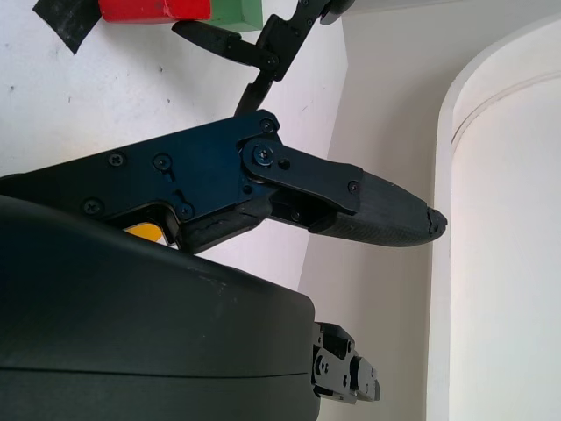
Input: Would you say the surface at <514, 225> lies more than 400 mm from where the camera is?
Output: yes
Input: Estimate the distance from the camera to the surface at <478, 224>. Measure in mm.
Output: approx. 648 mm
Input: The surface at <543, 200>: less than 1000 mm from camera?
Output: yes
Input: Find the depth of the surface at <541, 289>. Measure in mm.
Output: approx. 577 mm
